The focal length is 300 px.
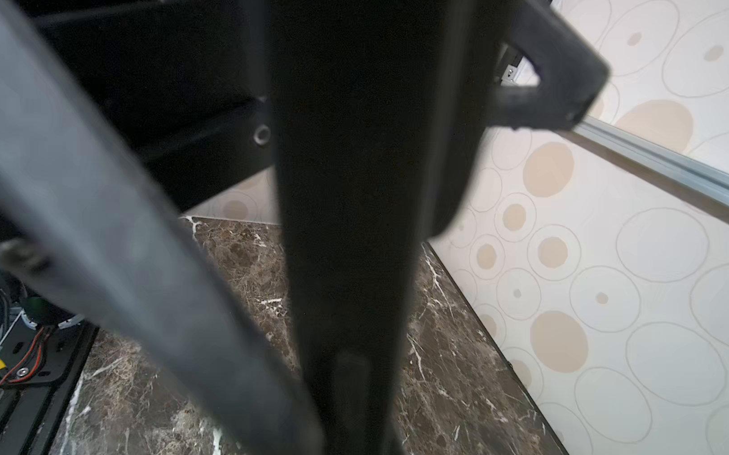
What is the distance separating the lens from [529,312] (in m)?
0.644

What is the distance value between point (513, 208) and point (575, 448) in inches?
17.18

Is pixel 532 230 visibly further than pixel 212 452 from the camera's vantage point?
Yes

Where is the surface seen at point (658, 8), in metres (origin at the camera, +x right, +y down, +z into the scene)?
(0.460, -0.322, 0.508)

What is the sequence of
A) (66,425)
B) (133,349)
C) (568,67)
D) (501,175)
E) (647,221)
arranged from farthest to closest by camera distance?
(501,175) → (647,221) → (133,349) → (66,425) → (568,67)

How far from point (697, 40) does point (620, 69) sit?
0.091 metres

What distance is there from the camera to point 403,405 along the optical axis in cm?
47.7

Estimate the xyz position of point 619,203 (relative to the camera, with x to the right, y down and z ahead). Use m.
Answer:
(0.420, -0.037, 0.524)

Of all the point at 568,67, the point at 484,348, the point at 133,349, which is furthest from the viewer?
the point at 484,348

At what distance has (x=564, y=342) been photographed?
22.76 inches

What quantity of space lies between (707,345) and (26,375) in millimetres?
850

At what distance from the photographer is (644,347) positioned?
1.562 feet

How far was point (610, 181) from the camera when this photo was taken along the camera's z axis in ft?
1.766

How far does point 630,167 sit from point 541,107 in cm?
57.3

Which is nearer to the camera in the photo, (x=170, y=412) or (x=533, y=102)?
(x=533, y=102)

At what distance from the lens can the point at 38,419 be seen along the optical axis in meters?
0.309

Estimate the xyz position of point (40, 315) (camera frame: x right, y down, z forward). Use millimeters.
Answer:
(-405, 103, 354)

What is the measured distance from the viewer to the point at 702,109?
0.448 m

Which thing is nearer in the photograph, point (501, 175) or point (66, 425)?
point (66, 425)

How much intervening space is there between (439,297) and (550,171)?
1.121 ft

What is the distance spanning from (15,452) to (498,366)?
0.705 meters

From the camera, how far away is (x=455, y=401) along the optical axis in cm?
51.7

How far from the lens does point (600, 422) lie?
0.513 meters
